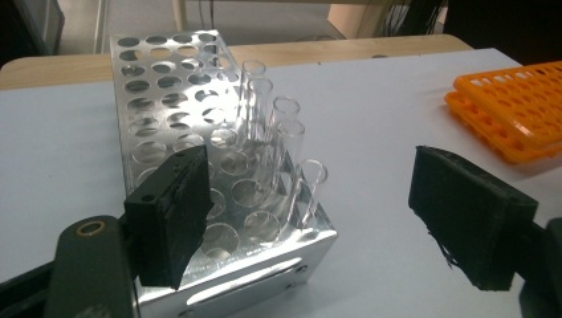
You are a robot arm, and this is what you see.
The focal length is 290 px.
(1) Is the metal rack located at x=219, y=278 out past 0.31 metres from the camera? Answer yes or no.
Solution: No.
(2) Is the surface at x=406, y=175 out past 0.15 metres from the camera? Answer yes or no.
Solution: Yes.
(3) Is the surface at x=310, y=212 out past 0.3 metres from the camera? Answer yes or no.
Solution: No.
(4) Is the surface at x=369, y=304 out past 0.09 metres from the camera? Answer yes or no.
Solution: Yes.
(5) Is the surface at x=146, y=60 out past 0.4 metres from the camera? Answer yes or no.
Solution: No.
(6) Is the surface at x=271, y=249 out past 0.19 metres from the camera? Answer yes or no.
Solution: No.
